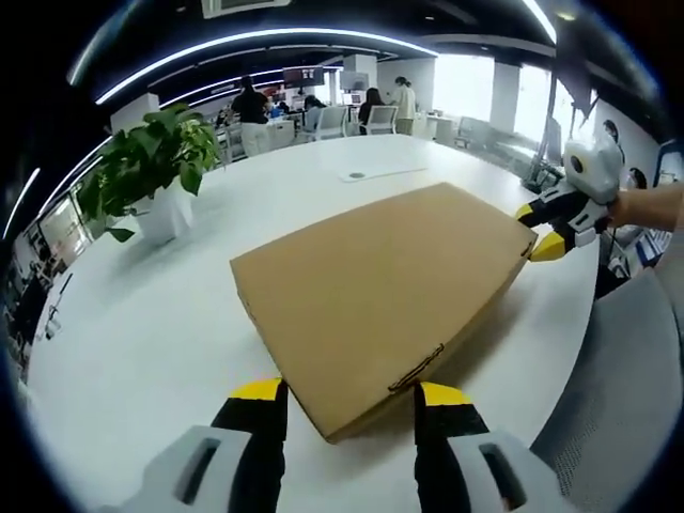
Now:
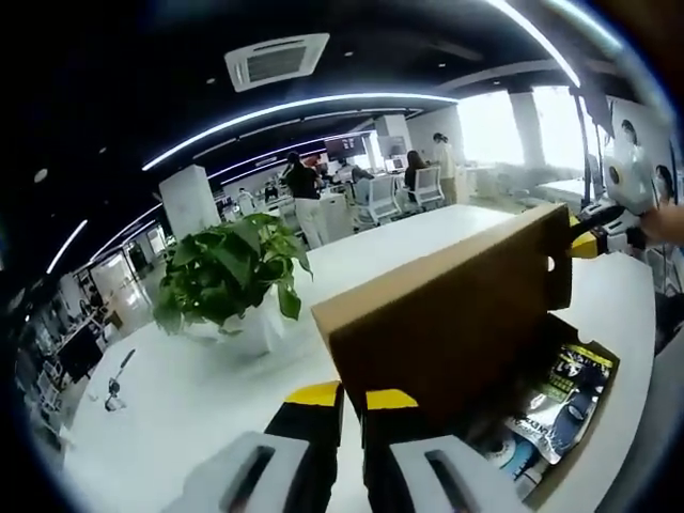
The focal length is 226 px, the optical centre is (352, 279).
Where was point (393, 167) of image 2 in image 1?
[351, 101]
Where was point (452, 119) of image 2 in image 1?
[427, 70]
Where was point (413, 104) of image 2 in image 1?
[389, 48]
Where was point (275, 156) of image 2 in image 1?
[232, 84]
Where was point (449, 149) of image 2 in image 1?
[411, 93]
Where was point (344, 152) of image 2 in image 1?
[302, 81]
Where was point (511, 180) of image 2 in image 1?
[472, 135]
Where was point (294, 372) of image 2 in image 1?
[190, 250]
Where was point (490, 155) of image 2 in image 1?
[457, 110]
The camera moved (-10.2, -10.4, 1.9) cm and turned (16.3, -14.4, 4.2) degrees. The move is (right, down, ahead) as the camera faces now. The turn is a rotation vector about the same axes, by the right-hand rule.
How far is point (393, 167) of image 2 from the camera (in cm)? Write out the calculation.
In image 1: (351, 101)
Lens distortion: too large to triangulate
Depth by eye ≈ 342.1 cm
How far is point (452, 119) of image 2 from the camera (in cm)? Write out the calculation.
In image 1: (427, 70)
Lens distortion: too large to triangulate
Depth by eye ≈ 393.5 cm
